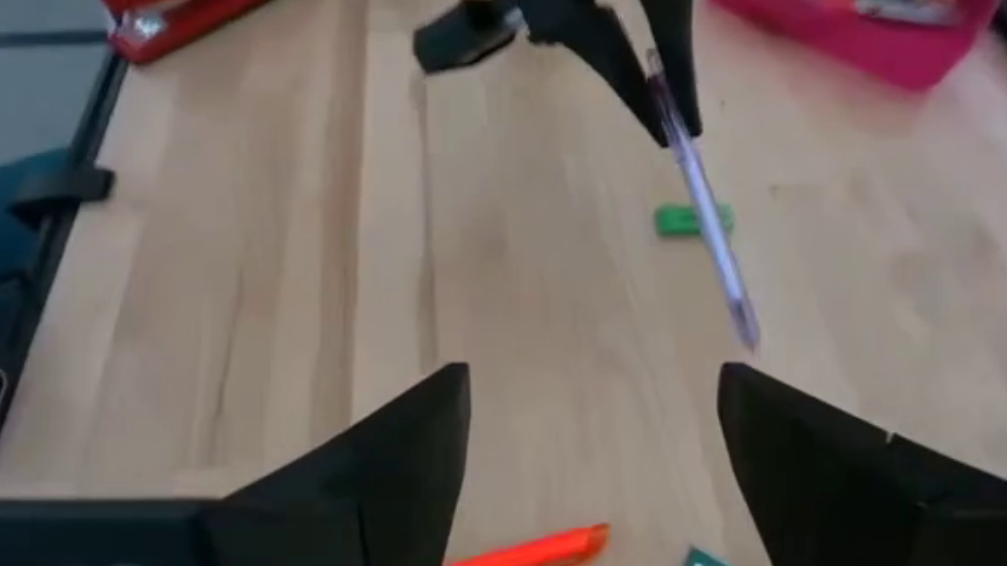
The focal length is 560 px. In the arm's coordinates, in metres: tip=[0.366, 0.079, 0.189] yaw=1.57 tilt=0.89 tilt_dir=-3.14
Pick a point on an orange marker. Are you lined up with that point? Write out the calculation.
Orange marker: pixel (558, 552)
Going straight down, the gripper lands at: (562, 526)
Offset right in the image ≈ -0.003 m
Offset up in the image ≈ -0.013 m
Image right, in the arm's axes = (cos(yaw), sin(yaw)) = (cos(1.57), sin(1.57)) = (0.001, 1.000)
Image up, in the arm's axes = (-sin(yaw), cos(yaw)) = (-1.000, 0.001)
Move = offset right * image right + offset up * image up = -0.003 * (0.001, 1.000) + (-0.013) * (-1.000, 0.001) = (0.013, -0.003) m
New position = tip + move = (0.366, 0.079) + (0.013, -0.003) = (0.379, 0.076) m
Distance to move = sqrt(0.013^2 + (-0.003)^2) = 0.013 m
Lined up (within 0.02 m)? 0.013 < 0.02, so yes
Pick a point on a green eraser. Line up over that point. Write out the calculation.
Green eraser: pixel (677, 221)
Going straight down, the gripper lands at: (562, 526)
Offset right in the image ≈ 0.079 m
Offset up in the image ≈ 0.184 m
Image right, in the arm's axes = (cos(yaw), sin(yaw)) = (cos(1.57), sin(1.57)) = (0.001, 1.000)
Image up, in the arm's axes = (-sin(yaw), cos(yaw)) = (-1.000, 0.001)
Move = offset right * image right + offset up * image up = 0.079 * (0.001, 1.000) + 0.184 * (-1.000, 0.001) = (-0.184, 0.079) m
New position = tip + move = (0.366, 0.079) + (-0.184, 0.079) = (0.182, 0.158) m
Distance to move = sqrt((-0.184)^2 + 0.079^2) = 0.200 m
Lined up before moving (within 0.02 m)? 0.200 >= 0.02, so no
